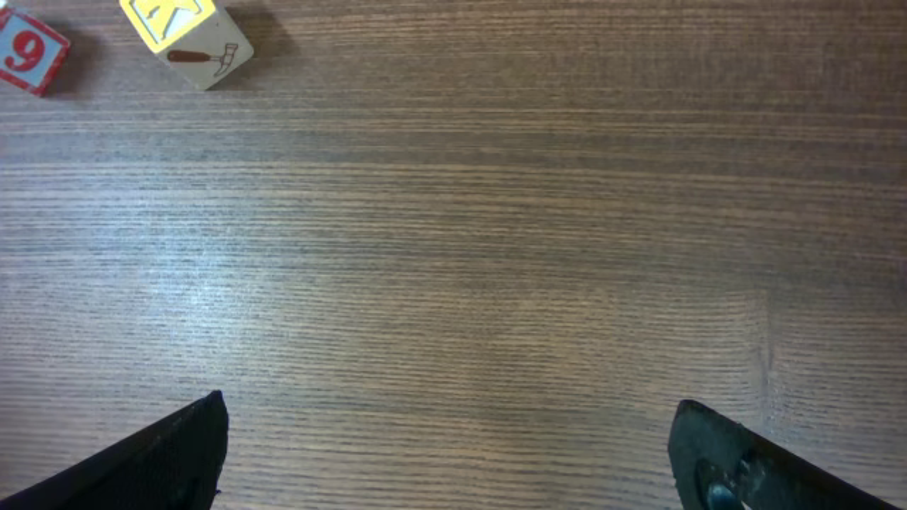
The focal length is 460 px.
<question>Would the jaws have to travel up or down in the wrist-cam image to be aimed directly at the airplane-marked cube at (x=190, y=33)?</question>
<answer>up</answer>
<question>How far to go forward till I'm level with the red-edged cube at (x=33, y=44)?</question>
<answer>0.140m</answer>
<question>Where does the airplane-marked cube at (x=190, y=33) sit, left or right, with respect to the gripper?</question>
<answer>left</answer>
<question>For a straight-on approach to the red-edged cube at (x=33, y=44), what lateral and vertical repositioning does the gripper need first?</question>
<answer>left: 0.178m; up: 0.071m</answer>
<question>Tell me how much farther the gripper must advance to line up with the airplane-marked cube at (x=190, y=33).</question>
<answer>0.120m</answer>
